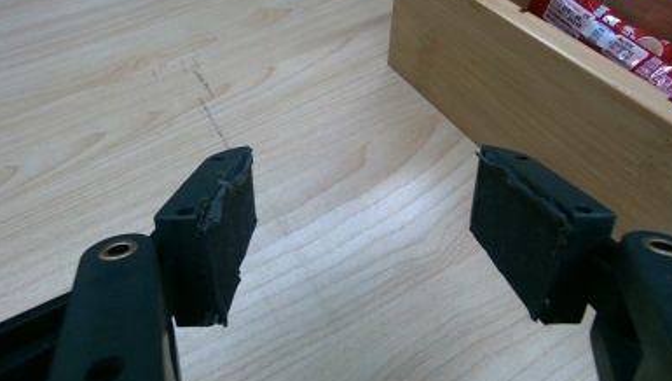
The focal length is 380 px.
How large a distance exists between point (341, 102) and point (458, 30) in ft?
0.272

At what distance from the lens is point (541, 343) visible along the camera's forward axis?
0.158 metres

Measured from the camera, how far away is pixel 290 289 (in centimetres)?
17.5

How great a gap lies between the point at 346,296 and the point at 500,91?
124 millimetres

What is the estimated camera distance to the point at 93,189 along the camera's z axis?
0.210 metres

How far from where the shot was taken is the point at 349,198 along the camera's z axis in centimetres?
20.2

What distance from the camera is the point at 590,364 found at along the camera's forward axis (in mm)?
152

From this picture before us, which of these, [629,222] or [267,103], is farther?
[267,103]

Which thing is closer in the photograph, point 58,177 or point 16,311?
point 16,311

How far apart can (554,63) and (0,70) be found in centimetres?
35.8

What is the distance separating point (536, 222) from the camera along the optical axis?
81mm

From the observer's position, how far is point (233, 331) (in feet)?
0.540

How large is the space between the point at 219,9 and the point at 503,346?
0.315 meters

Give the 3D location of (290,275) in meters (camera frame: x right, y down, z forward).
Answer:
(-0.021, 0.040, 0.179)

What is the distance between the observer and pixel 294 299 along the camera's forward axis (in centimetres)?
17.2

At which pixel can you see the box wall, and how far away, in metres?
(529,79), 0.167 metres

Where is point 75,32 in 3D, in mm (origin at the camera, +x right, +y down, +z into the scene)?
(-209, -127, 302)

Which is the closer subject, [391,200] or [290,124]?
[391,200]
